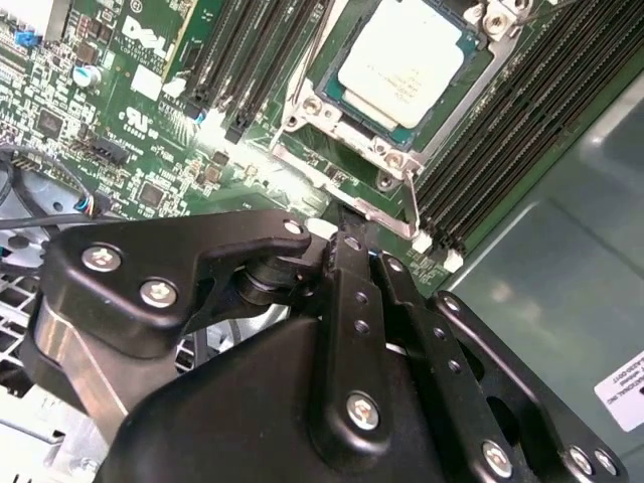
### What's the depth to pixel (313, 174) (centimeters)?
20.5 cm.

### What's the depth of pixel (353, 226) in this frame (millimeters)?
150 mm.

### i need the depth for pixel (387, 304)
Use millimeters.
114 mm.

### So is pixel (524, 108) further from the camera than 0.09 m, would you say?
Yes.

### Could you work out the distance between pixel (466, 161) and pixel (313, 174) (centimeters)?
7.6 cm.

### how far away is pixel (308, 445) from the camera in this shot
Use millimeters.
62 mm.

